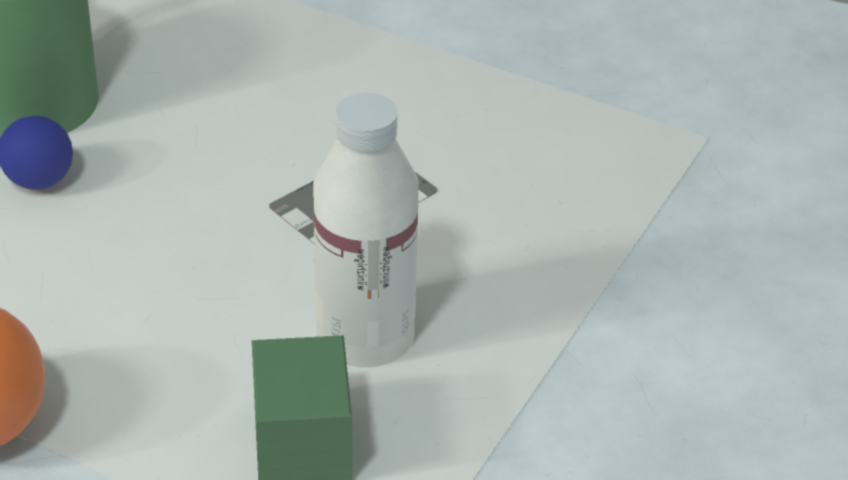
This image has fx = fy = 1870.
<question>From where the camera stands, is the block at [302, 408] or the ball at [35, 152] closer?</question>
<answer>the block</answer>
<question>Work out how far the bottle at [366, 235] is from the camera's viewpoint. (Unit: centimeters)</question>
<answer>about 92 centimeters</answer>
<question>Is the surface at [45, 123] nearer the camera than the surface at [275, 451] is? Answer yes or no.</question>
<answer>no</answer>
